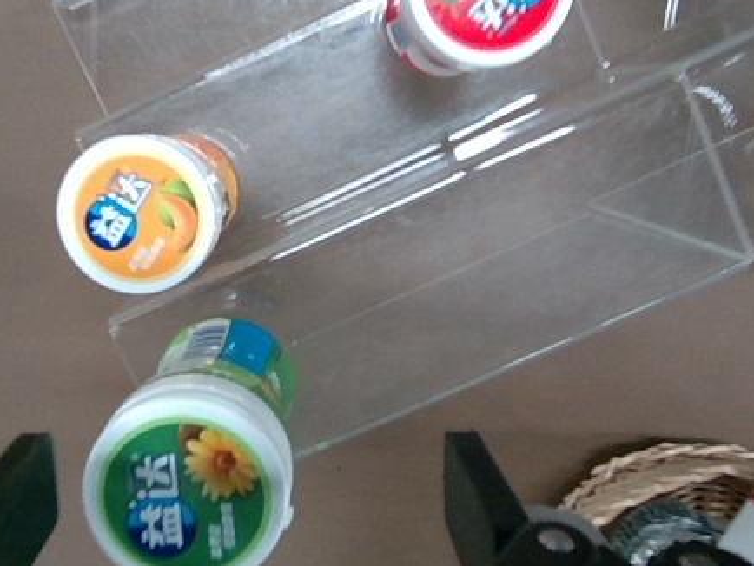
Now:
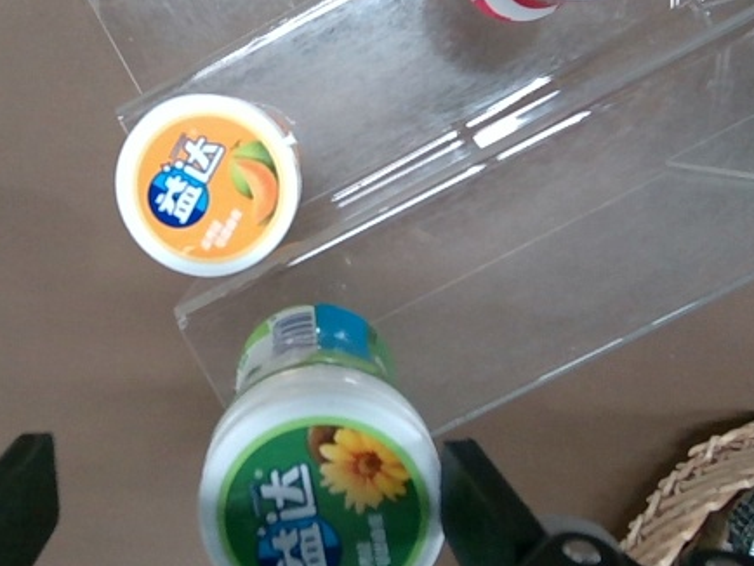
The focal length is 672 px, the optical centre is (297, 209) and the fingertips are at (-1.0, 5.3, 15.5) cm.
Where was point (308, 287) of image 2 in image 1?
[232, 303]
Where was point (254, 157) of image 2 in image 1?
[177, 193]
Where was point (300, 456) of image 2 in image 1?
[170, 447]
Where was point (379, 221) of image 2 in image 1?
[296, 250]
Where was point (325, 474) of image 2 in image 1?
[189, 465]
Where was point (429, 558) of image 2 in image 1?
[268, 545]
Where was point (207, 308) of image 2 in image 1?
[137, 319]
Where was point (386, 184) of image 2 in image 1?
[309, 216]
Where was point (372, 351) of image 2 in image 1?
[270, 366]
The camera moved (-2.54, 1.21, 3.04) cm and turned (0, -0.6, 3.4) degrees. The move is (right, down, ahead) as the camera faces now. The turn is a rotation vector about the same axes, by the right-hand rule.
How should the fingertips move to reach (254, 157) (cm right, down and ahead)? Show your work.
Match in image 1: (177, 193)
Lens distortion: small
With the camera's turn undone = (177, 193) rotated by (0, 0.6, -3.4) degrees = (184, 200)
Parallax in x = 184 - 254 = -70 px
Pixels from centre = 184 - 297 = -113 px
Depth = (focal length · move right - pixels from centre · move ahead) / parallax = (672 · (-2.54) - (-113) · 3.04) / (-70) = (-1706.88 - (-343.52)) / (-70) = -1363.36 / (-70) = 19.5 cm
Right of the camera = (x - centre x) · depth / focal length = (254 - 297) · 19.5 / 672 = -1.2 cm
Down from the camera = (y - centre y) · depth / focal length = (157 - 209) · 19.5 / 672 = -1.5 cm
From the fingertips = (right, down, depth) - fingertips = (-1.2, -1.5, 19.5) - (-1.0, 5.3, 15.5) = (-0.2, -6.8, 4.0) cm
Between the fingers? no
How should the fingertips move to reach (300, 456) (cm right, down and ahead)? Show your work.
Match in image 1: (170, 447)
Lens distortion: small
With the camera's turn undone = (170, 447) rotated by (0, 0.6, -3.4) degrees = (192, 453)
Parallax in x = 192 - 300 = -108 px
Pixels from centre = 192 - 297 = -105 px
Depth = (focal length · move right - pixels from centre · move ahead) / parallax = (672 · (-2.54) - (-105) · 3.04) / (-108) = (-1706.88 - (-319.2)) / (-108) = -1387.68 / (-108) = 12.8 cm
Right of the camera = (x - centre x) · depth / focal length = (300 - 297) · 12.8 / 672 = 0.1 cm
Down from the camera = (y - centre y) · depth / focal length = (456 - 209) · 12.8 / 672 = 4.7 cm
From the fingertips = (right, down, depth) - fingertips = (0.1, 4.7, 12.8) - (-1.0, 5.3, 15.5) = (1.1, -0.6, -2.7) cm
Between the fingers? yes
